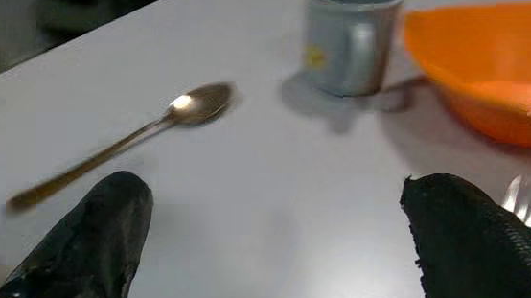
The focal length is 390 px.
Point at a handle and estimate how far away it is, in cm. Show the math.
Position in the image: (31, 196)
Opposite edges: (9, 208), (171, 121)
Apparent size = √((171 − 9)² + (208 − 121)²) = 184 px
Real size ≈ 12.8 cm
Depth = focal length × real size ÷ apparent size = 390 × 12.8 ÷ 184 = 27.1 cm
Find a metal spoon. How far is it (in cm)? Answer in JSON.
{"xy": [203, 104], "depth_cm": 32.6}
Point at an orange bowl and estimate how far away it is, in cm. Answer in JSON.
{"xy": [507, 91], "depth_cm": 32.9}
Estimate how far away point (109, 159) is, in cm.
28.4
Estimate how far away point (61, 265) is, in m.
0.062
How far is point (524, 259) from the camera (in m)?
0.063
